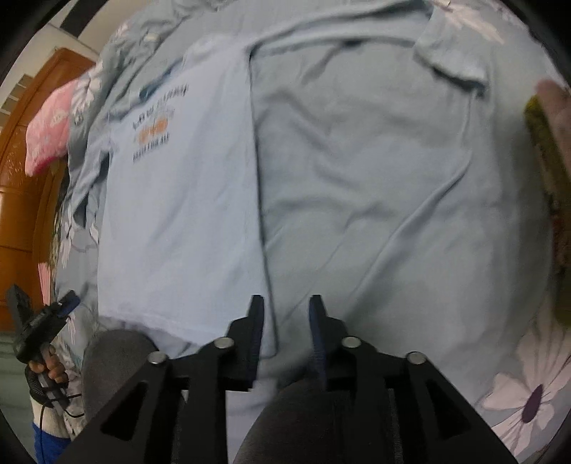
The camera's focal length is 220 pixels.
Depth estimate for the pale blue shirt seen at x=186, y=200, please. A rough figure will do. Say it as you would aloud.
twenty-one centimetres
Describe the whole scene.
A pale blue-grey garment is spread out on a surface covered with floral fabric. Black gripper parts with bolts reach in from the bottom, and another dark gripper is visible at the left edge. Brown wood and something pink can be seen toward the upper left.
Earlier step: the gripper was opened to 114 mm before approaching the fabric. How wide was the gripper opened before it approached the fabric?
The gripper was opened to 114 mm.
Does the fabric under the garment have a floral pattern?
Yes, it does
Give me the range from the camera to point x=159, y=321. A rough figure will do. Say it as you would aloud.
twenty centimetres
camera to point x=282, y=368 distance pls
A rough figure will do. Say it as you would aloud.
fifteen centimetres
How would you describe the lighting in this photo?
Soft and fairly dim
